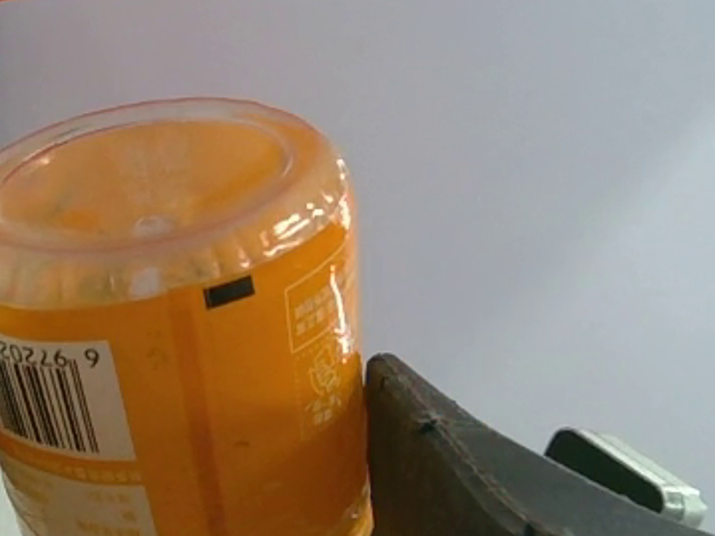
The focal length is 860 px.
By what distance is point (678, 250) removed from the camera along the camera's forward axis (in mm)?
917

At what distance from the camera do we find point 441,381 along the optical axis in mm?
870

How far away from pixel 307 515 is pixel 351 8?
878mm

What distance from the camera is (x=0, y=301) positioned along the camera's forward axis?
0.339 ft

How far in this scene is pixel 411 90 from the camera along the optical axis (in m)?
0.929

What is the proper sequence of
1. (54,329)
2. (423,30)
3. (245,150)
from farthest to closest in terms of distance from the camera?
(423,30), (245,150), (54,329)

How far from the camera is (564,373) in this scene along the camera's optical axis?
2.887ft

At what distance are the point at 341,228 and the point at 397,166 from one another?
0.799 m

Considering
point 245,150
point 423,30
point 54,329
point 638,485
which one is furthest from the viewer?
point 423,30

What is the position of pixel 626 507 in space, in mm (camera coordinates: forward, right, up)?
(89, 25, -23)

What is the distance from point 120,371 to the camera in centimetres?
10.6

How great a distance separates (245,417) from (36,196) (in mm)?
43

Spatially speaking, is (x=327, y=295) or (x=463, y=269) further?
(x=463, y=269)

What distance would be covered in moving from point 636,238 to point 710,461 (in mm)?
222

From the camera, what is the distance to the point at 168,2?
3.094ft

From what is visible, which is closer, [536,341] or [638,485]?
[638,485]

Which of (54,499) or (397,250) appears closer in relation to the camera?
(54,499)

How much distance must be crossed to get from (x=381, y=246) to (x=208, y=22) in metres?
0.314

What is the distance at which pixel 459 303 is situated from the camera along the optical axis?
2.907 ft

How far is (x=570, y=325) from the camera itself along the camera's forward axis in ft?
2.923

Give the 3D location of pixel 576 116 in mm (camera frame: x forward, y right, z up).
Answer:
(934, 219, 155)

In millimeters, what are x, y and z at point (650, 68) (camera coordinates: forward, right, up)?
(951, 296, 206)

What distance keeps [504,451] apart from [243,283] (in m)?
0.036
